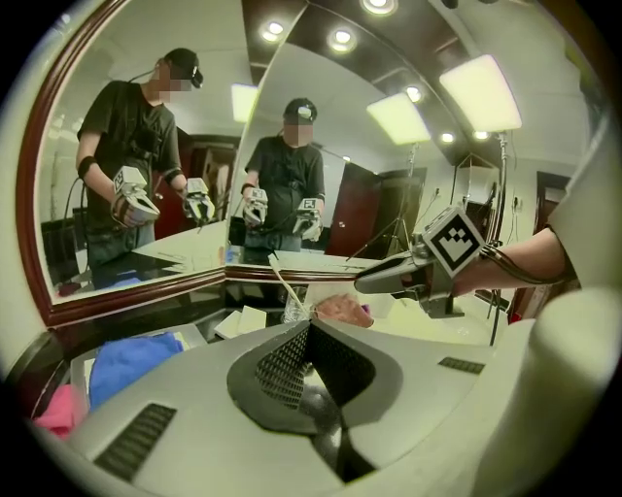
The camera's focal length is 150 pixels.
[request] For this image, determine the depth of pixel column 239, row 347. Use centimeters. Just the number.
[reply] 6.1
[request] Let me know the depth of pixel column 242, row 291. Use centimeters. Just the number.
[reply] 36.5
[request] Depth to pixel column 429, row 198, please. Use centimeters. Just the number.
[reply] 132.1
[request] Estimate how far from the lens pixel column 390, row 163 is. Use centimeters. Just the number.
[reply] 185.1
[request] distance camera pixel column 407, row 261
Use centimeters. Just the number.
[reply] 20.0
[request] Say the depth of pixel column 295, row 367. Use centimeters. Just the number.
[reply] 7.7
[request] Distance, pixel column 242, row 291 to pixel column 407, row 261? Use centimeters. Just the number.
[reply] 38.0
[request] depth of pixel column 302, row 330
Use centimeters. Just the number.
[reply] 9.0
